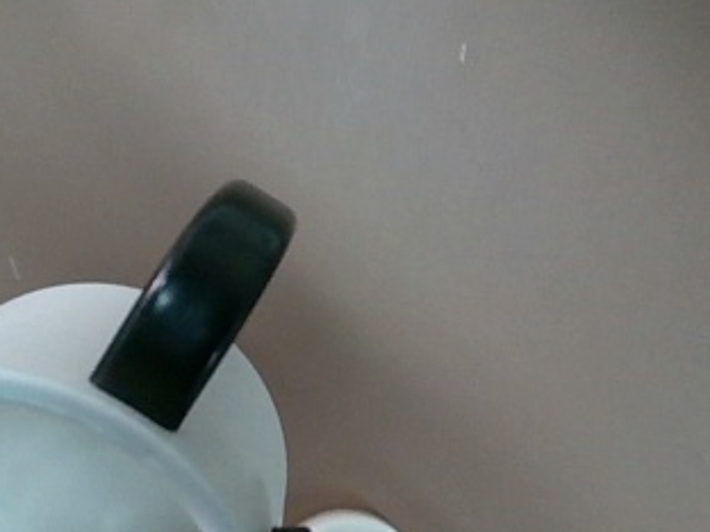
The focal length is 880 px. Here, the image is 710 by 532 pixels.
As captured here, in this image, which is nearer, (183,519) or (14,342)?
(14,342)

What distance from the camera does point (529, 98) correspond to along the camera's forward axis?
0.395m

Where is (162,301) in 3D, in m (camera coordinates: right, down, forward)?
(-0.027, 0.005, 0.123)

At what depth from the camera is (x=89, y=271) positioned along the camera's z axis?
1.292ft

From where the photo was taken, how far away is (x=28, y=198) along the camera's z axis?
0.388 m

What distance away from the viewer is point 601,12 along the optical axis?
39.2 cm

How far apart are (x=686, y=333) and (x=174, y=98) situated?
10.14 inches

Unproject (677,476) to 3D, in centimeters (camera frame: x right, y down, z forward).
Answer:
(15.2, 10.0, 42.4)

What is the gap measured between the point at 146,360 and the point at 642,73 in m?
0.331

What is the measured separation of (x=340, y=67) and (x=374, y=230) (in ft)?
0.244

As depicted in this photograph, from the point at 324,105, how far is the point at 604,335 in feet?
0.546

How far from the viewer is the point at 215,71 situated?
0.385 meters

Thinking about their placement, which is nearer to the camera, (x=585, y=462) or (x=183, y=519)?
(x=183, y=519)

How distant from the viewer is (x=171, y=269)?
0.405ft

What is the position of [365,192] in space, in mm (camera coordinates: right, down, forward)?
(4, -33, 397)

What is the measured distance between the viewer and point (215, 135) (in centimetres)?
38.9

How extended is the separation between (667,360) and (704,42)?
14.6 cm

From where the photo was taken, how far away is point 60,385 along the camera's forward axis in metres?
0.121

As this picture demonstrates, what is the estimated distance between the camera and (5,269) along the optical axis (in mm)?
391

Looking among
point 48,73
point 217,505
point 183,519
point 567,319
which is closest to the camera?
point 217,505

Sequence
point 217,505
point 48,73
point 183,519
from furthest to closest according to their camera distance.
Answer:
1. point 48,73
2. point 183,519
3. point 217,505

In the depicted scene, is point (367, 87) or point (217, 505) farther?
point (367, 87)

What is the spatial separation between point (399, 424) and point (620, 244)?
0.131 m
